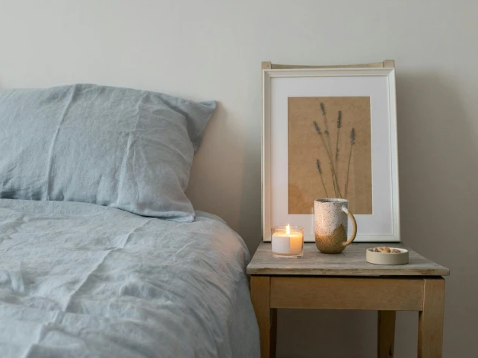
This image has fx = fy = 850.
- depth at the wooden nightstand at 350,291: 1.76 metres
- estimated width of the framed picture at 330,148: 0.34 metres
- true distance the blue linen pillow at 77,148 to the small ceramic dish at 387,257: 0.75 metres
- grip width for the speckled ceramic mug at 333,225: 0.09 metres
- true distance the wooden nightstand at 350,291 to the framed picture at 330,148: 0.44 metres
